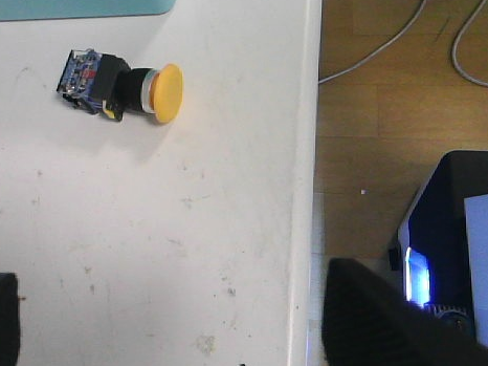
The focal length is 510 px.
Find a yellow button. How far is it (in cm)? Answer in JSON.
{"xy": [168, 84], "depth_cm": 32.7}
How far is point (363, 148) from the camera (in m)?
1.236
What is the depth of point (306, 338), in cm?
30.3
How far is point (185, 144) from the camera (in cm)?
34.4
